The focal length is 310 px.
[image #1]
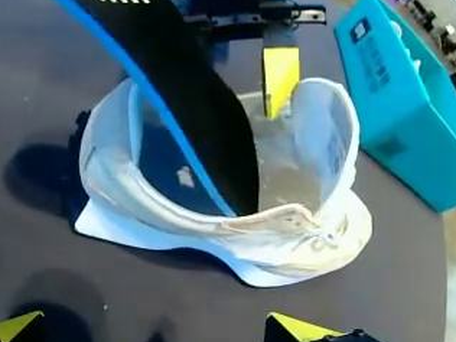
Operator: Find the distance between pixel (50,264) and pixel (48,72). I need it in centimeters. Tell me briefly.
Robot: Estimated: 18.7cm.
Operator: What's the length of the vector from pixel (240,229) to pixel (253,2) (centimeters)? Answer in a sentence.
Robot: That's roughly 16.2cm.
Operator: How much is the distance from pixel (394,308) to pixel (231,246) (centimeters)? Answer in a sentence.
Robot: I'd say 31.2cm.
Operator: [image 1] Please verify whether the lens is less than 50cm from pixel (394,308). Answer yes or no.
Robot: yes
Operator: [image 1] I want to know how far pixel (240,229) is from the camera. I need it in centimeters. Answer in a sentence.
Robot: Its depth is about 17.9cm.
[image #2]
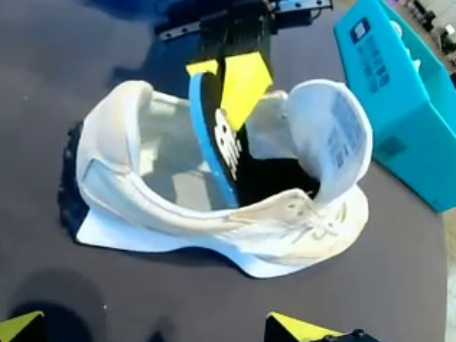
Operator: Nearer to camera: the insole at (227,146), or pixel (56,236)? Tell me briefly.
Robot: Looks like the insole at (227,146).
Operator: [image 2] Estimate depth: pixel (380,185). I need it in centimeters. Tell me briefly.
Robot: 43.5cm from the camera.
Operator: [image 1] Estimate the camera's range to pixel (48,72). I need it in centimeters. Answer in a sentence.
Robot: The camera is 25.1cm from pixel (48,72).
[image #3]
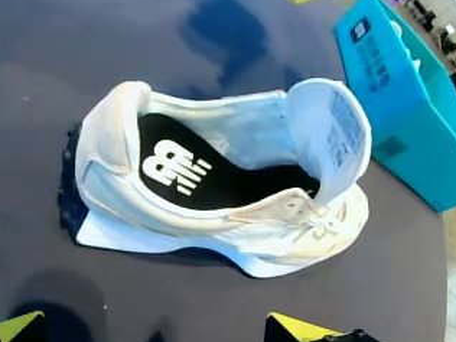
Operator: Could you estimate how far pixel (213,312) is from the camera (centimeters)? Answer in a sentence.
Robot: The camera is 23.1cm from pixel (213,312).
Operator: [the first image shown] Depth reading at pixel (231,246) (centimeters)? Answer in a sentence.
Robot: I'd estimate 20.5cm.
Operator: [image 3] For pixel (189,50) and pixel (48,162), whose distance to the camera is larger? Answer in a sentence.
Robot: Pixel (189,50) is the more distant one.
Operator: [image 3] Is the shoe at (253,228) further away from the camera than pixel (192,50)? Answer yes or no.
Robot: no
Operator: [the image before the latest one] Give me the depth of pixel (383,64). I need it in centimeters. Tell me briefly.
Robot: Roughly 44.1cm from the viewpoint.
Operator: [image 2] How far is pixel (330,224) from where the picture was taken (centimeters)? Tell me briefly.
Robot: Approximately 24.6cm.
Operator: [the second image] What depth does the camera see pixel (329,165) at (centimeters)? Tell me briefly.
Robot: Approximately 18.3cm.
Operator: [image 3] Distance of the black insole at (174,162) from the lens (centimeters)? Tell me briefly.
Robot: 19.6cm from the camera.
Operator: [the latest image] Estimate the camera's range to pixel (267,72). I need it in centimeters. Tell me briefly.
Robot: About 40.4cm from the camera.
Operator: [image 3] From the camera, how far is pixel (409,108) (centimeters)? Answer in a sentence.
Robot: The depth is 36.6cm.
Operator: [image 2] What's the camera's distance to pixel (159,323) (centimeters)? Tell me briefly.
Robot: Approximately 20.7cm.
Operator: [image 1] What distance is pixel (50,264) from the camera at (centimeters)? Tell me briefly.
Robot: 18.5cm from the camera.
